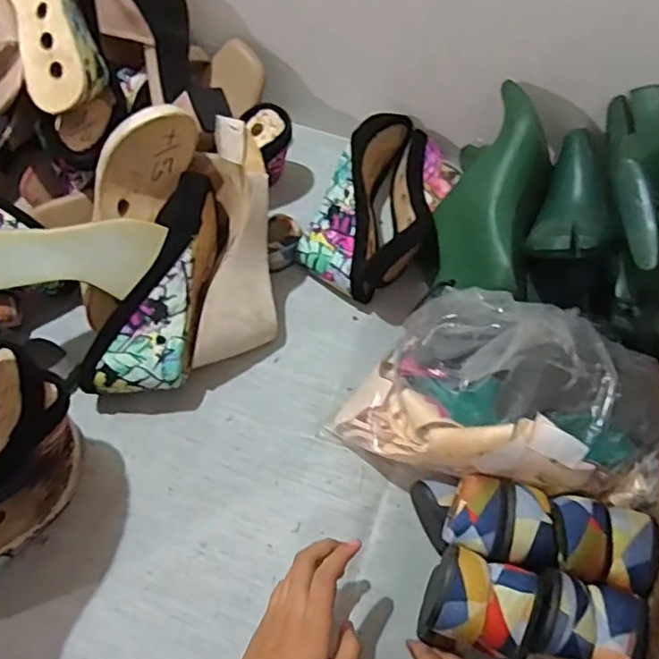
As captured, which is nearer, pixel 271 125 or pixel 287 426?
pixel 287 426

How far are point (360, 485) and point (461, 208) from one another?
0.28 meters

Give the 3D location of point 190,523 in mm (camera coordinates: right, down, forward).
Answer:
(-126, 177, 524)

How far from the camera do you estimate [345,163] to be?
0.64 m

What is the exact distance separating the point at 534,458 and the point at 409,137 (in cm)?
41.8

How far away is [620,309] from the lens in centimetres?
53.1

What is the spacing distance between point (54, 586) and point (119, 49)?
53.5 cm

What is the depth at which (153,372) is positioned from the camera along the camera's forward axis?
0.54 m

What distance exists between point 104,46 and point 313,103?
0.801 ft

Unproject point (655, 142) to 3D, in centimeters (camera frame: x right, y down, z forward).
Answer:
(30.2, -17.3, 54.8)

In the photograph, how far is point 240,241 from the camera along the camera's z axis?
0.57m

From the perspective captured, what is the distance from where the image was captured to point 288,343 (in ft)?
2.02

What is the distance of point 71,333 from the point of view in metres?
0.62

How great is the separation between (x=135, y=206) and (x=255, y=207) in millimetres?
130

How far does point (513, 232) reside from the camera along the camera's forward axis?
1.784 feet

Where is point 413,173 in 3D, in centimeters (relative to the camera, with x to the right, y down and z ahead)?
(9.4, -17.4, 66.1)

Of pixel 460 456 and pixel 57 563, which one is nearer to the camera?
pixel 460 456

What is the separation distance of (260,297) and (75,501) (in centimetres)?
25.9

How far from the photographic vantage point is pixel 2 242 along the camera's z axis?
0.47m

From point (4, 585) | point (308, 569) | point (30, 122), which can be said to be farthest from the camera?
point (30, 122)

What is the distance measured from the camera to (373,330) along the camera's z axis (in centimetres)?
62.2

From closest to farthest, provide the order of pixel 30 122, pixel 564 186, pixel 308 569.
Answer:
pixel 308 569 → pixel 564 186 → pixel 30 122

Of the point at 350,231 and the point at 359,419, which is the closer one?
the point at 359,419
